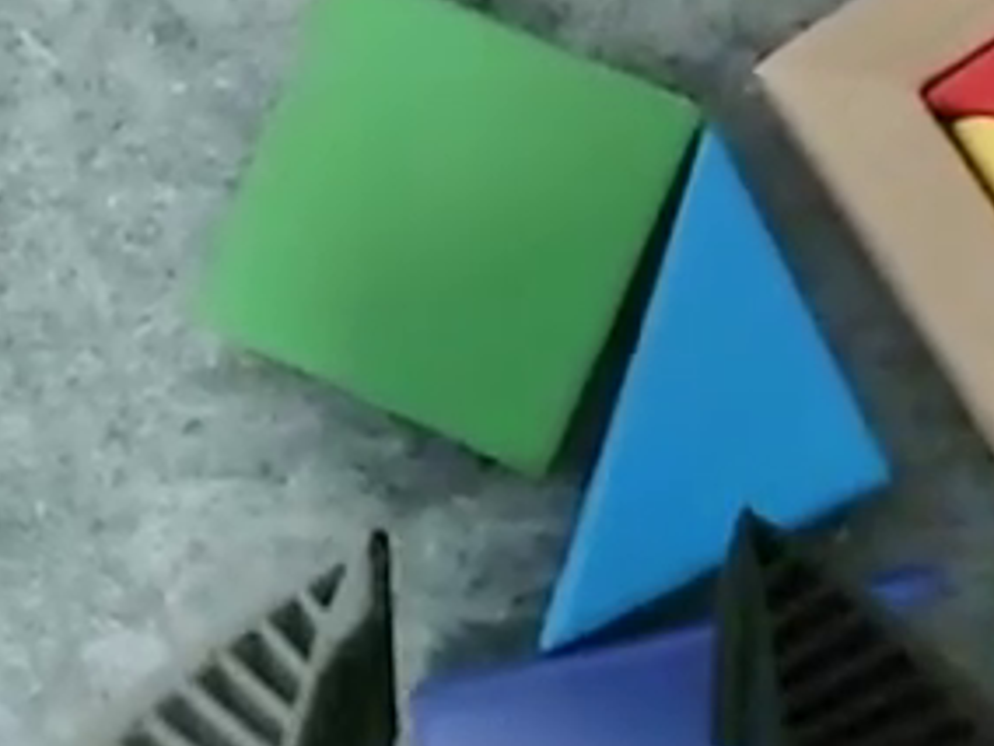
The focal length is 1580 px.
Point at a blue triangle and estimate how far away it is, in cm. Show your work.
Pixel: (736, 422)
Edges: (623, 388), (886, 474)
Size in the image = √((886 − 623)² + (474 − 388)²) = 277 px
True size ≈ 2.4 cm
Distance = focal length × true size ÷ size in the image = 1580 × 2.4 ÷ 277 = 13.7 cm
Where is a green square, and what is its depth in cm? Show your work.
Pixel: (449, 204)
Edges: (259, 143), (625, 293)
Size in the image = √((625 − 259)² + (293 − 143)²) = 396 px
True size ≈ 3.5 cm
Distance = focal length × true size ÷ size in the image = 1580 × 3.5 ÷ 396 = 14.0 cm
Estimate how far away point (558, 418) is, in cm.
13.9
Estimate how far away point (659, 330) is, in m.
0.139
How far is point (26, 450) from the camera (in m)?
0.153
